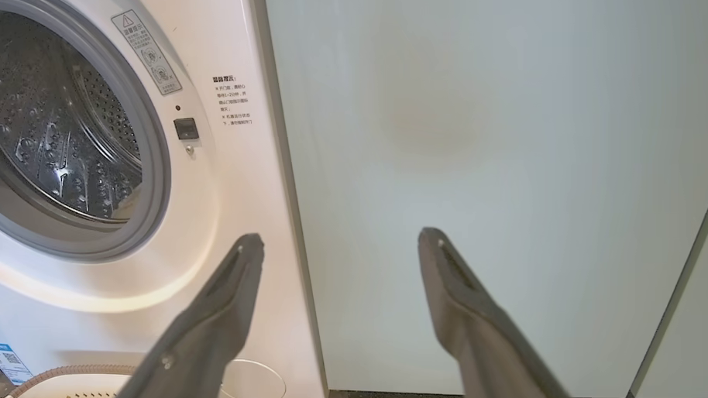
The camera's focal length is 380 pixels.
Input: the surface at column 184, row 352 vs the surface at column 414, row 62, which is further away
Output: the surface at column 414, row 62
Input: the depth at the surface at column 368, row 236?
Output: roughly 16.3 inches
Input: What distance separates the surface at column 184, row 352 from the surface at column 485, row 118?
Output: roughly 12.9 inches
